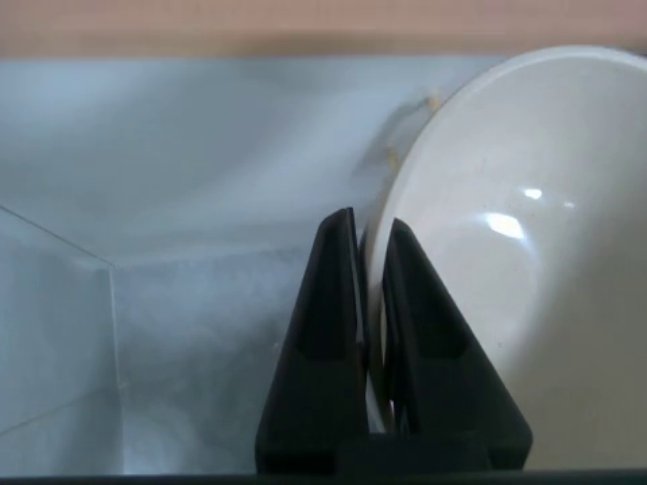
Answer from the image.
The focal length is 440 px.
1. the depth at the spot at 225,341, in metres? Just the number.
0.854
2. the depth at the spot at 186,338, in metres? Just the number.
0.839
3. the depth at the spot at 183,435, in metres? Just the number.
0.825
